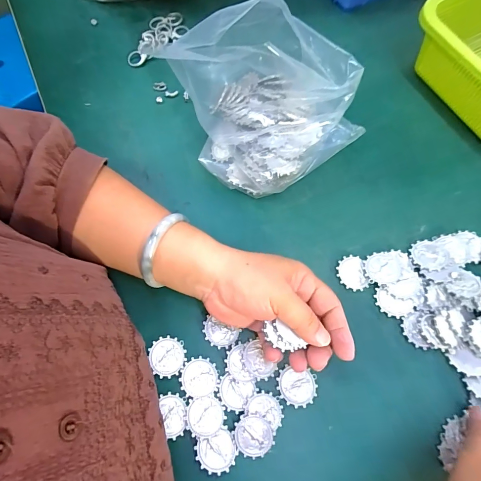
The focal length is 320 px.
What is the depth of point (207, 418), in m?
0.270
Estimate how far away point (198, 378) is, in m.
0.281
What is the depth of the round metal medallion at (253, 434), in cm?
26.6
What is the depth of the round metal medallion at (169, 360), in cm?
29.1
